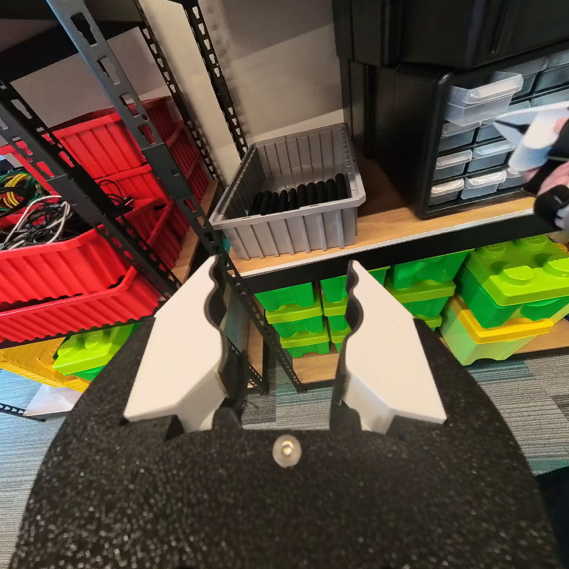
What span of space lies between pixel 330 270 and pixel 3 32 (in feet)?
2.896

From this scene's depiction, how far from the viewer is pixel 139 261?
0.447m

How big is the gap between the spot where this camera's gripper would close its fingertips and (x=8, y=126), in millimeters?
397

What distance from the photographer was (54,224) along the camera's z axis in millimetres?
469

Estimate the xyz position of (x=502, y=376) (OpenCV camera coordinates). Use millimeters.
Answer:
(761, 322, 832)

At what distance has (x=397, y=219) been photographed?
46.6cm

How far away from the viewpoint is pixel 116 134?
19.78 inches

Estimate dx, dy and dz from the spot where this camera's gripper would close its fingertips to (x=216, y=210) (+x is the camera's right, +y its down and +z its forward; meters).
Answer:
(-0.129, -0.125, 0.301)

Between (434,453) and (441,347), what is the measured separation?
3.5 centimetres

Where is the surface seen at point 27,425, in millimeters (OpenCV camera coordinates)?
(-1304, 715, 1211)

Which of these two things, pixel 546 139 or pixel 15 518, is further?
pixel 15 518

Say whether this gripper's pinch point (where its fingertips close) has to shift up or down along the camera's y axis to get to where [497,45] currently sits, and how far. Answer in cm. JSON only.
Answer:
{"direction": "up", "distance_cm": 24.2}

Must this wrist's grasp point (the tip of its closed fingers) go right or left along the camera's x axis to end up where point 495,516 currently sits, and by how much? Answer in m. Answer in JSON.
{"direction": "right", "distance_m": 0.038}

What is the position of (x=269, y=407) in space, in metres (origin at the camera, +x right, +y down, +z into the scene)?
(-0.062, 0.497, 0.967)

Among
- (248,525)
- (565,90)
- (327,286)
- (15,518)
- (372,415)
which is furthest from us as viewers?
(15,518)

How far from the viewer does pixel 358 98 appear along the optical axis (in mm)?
626

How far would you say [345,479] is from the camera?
1.79 inches

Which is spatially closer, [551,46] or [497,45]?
[497,45]

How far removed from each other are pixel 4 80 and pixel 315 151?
593 millimetres

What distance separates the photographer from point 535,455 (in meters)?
0.688

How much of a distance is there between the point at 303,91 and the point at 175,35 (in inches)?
15.92

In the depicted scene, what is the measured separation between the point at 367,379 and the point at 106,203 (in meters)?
0.468

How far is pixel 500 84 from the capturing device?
27.1 centimetres

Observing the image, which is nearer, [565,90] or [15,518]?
[565,90]

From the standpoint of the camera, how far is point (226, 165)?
38.14 inches

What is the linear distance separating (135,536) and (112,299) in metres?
0.508

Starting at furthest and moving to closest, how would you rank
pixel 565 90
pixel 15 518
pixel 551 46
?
pixel 15 518
pixel 565 90
pixel 551 46
